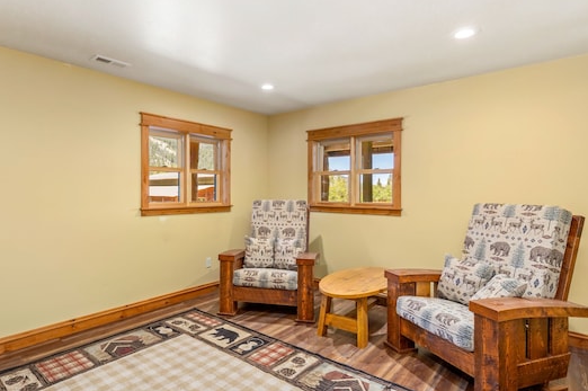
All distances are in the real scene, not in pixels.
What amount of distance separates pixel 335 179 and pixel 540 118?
2.25 meters

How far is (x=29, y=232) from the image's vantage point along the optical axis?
8.90 ft

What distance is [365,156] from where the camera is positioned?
437 centimetres

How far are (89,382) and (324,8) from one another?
2895 millimetres

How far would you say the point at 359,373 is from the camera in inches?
96.6

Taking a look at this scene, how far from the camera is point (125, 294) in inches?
134

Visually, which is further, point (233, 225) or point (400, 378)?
point (233, 225)

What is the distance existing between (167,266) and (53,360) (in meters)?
1.46

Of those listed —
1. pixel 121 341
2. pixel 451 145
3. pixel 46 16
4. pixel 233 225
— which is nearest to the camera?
pixel 46 16

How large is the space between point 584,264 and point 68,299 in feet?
14.8

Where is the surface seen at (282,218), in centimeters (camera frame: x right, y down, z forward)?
(-15, 27, 412)

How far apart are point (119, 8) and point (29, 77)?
133cm

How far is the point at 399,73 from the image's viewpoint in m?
3.38

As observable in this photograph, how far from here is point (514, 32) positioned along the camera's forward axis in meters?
2.52

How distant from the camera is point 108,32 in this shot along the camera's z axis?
2.32 meters

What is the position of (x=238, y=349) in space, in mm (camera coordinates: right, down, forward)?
(-462, 1260, 2746)

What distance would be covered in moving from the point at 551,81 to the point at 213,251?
395 centimetres

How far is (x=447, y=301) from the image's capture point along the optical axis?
8.92 ft

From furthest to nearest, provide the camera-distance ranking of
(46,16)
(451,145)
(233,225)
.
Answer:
1. (233,225)
2. (451,145)
3. (46,16)

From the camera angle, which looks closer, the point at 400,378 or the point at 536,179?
the point at 400,378

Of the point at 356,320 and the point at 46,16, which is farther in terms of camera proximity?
the point at 356,320

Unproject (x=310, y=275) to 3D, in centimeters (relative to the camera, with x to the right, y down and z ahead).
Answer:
(15, 80, 339)

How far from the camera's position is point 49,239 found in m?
2.83
